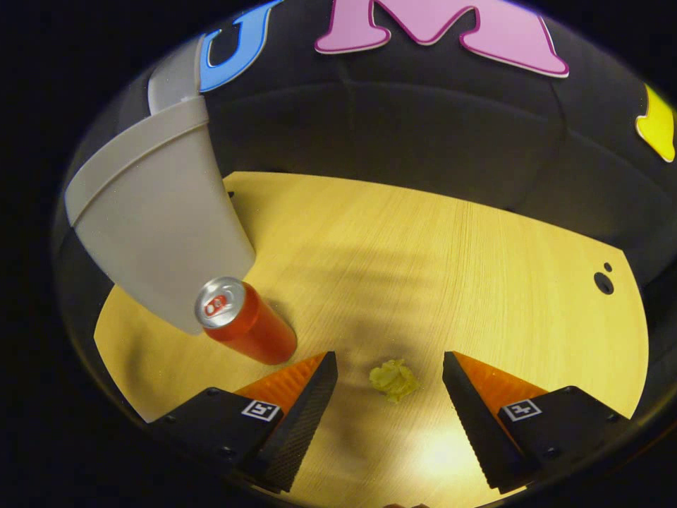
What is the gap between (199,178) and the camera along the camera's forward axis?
190 mm

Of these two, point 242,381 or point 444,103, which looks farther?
point 444,103

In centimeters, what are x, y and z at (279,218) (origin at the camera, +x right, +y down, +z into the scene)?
(-11.1, -7.4, 40.7)

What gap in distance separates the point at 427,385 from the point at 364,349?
80 millimetres

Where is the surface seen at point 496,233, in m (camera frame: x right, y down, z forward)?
(0.262, -0.042, 0.310)

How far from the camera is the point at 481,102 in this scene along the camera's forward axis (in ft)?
0.658

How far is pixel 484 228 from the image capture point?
0.320 metres

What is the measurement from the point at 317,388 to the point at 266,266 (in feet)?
0.815

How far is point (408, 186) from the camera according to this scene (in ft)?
1.337

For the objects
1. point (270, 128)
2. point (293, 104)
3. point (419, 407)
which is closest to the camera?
point (419, 407)

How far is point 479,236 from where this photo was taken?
31.0 cm

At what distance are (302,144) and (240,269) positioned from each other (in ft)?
0.991

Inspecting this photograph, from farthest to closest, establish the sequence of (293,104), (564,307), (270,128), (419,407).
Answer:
(270,128) → (293,104) → (564,307) → (419,407)

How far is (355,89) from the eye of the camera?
26.6cm

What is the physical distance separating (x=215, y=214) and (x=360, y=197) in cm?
27.4

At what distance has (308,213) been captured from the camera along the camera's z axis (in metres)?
0.405

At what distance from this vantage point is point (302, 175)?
52.0 centimetres

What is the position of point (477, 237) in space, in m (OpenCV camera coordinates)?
(0.217, -0.032, 0.309)

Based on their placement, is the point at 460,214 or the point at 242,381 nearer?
the point at 242,381

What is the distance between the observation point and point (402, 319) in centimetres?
23.7

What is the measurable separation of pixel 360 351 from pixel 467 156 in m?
0.359

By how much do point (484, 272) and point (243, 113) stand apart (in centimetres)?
59.0
